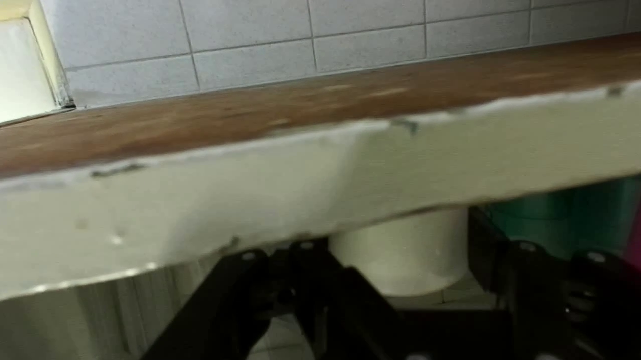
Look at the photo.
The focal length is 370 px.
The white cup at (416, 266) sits 13.3 cm from the camera.
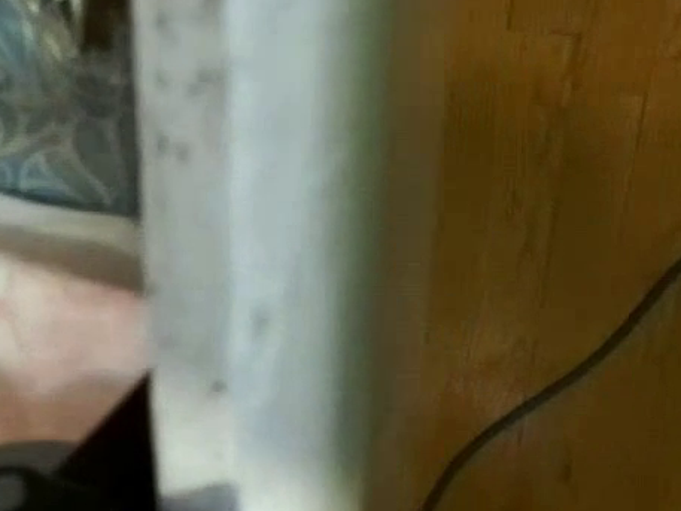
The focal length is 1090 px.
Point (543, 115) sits 91.8 cm from the camera.
